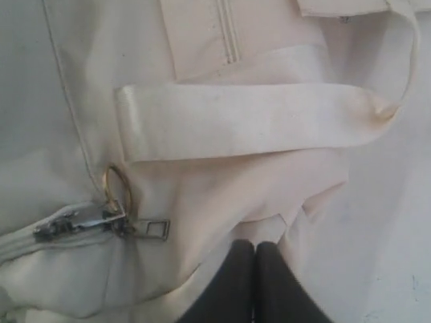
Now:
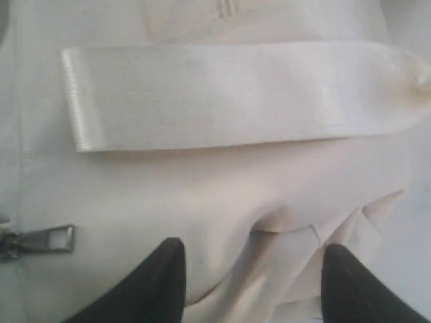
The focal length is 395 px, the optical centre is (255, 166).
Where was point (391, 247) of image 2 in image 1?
[322, 254]
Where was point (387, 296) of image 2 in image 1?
on the gripper
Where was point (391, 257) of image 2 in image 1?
[322, 263]
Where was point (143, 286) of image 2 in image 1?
on the gripper
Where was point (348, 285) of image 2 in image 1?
on the gripper
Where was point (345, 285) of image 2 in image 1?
on the gripper
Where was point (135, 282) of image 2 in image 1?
on the gripper
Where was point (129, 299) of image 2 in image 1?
on the gripper
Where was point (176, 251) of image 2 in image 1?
on the gripper
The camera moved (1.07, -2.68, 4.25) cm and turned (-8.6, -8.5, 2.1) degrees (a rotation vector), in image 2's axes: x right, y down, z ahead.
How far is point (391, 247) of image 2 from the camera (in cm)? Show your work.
In image 1: (322, 254)
Lens distortion: small
Without the rotation = (322, 254) rotated by (8.6, 8.5, -2.1) degrees = (384, 192)
Shift in y = 192 − 247 = -55 px
Pixels from centre = 192 − 166 = 26 px
Depth = (focal length × move down − pixels from centre × move ahead) ÷ shift = (395 × (-2.68) − 26 × 4.25) ÷ (-55) = (-1058.6 − 110.5) ÷ (-55) = -1169.1 ÷ (-55) = 21.3 cm
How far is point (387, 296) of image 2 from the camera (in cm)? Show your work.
In image 1: it moves with the camera, so can't triangulate
Depth ≈ 8.9 cm
